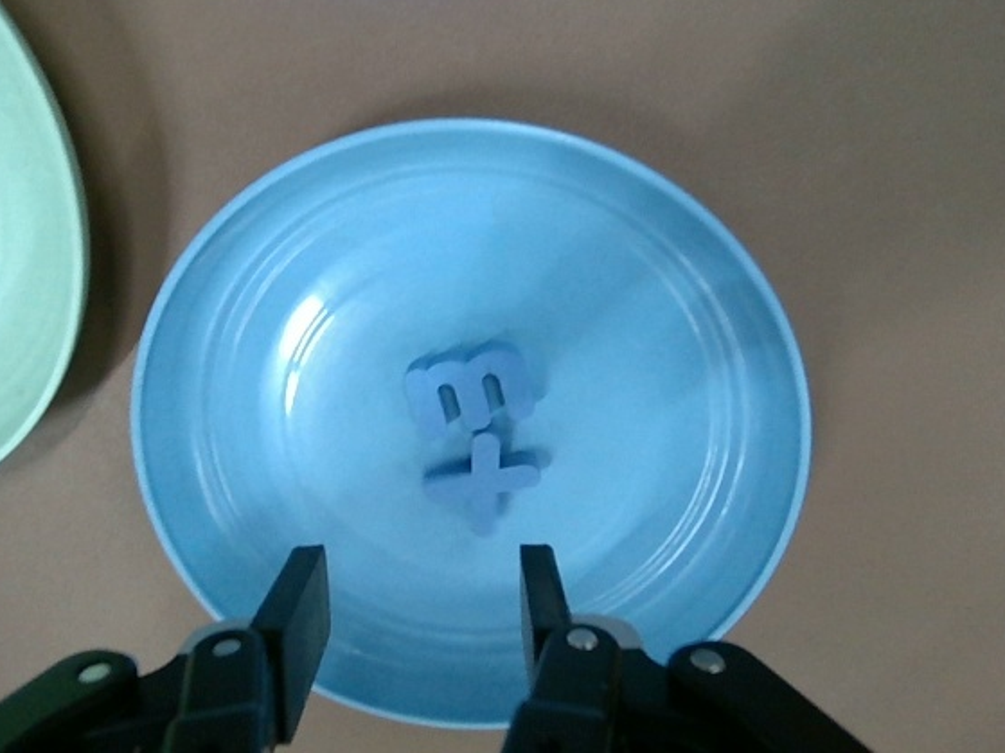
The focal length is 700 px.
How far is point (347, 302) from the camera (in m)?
0.213
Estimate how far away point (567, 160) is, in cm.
18.5
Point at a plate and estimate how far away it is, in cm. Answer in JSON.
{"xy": [662, 342], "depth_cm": 20.7}
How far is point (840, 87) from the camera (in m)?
0.192
